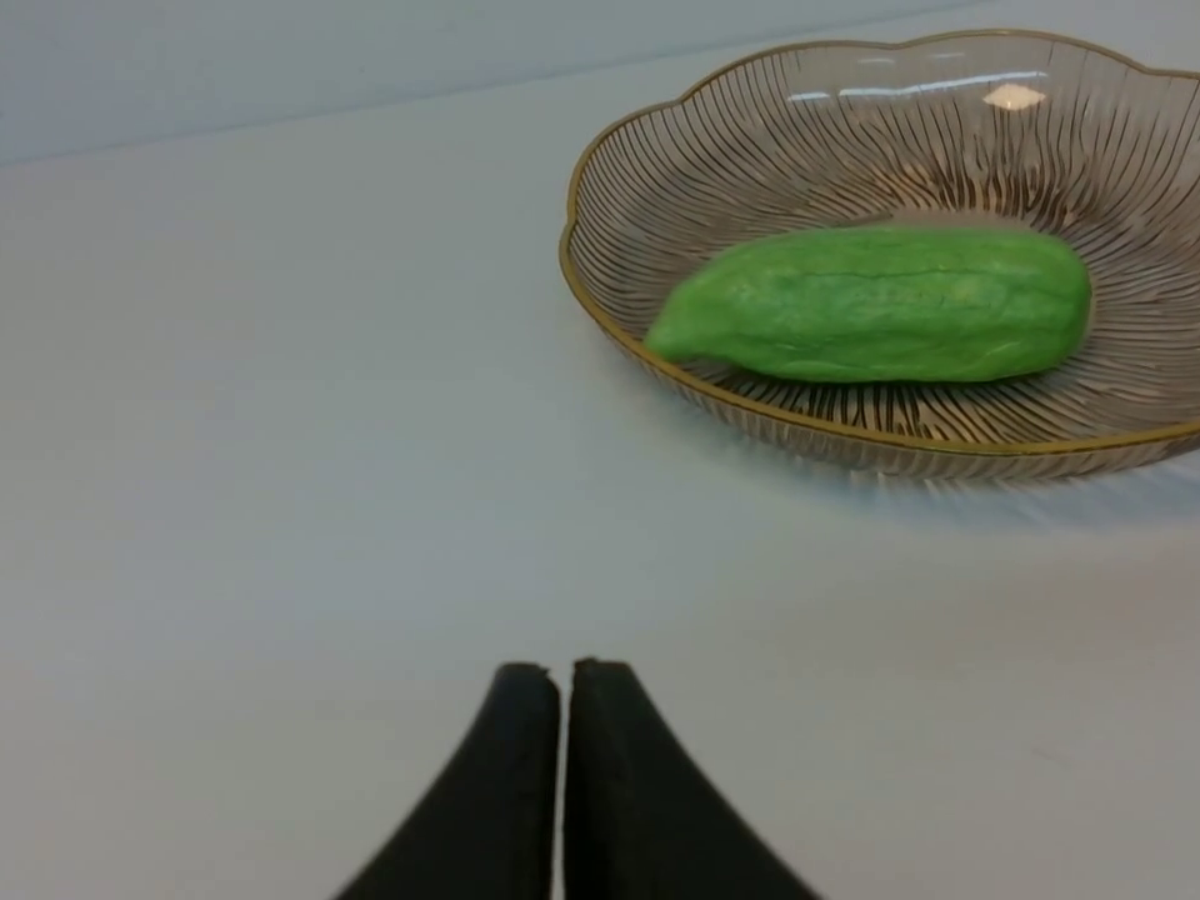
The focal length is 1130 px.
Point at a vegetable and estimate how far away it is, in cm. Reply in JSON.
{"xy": [879, 304], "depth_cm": 31.5}
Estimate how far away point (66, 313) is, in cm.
44.7
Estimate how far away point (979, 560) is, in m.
0.306
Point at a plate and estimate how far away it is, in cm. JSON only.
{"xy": [1173, 150], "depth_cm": 39.3}
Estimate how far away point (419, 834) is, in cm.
8.1
